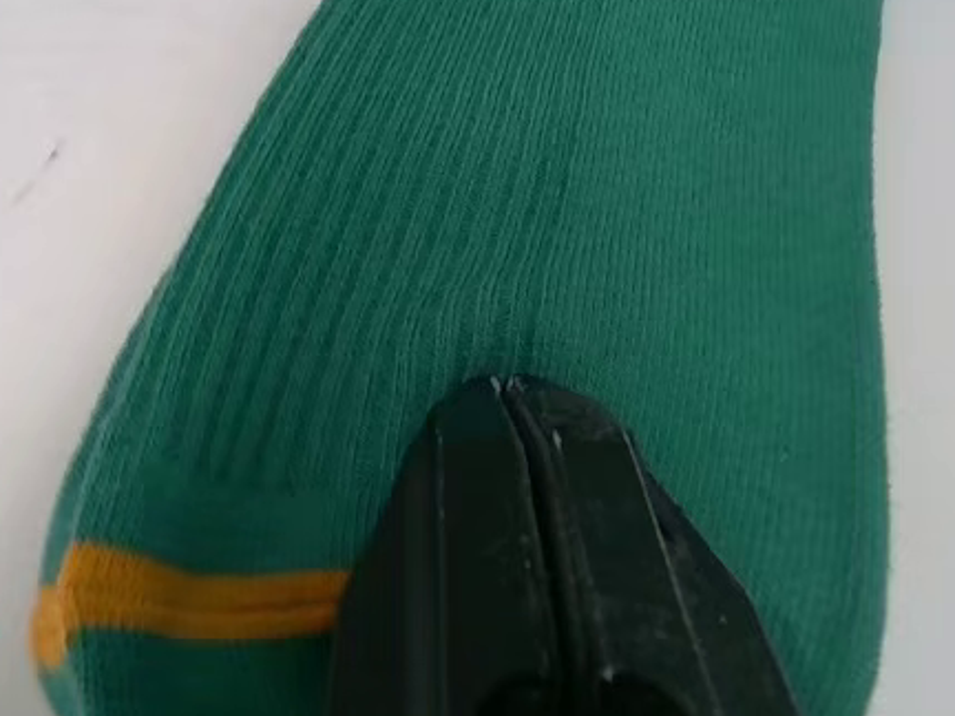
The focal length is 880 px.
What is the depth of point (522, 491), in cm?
6.8
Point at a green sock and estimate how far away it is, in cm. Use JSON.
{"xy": [555, 142], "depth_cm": 10.7}
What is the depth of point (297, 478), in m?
0.085
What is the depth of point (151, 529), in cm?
8.1
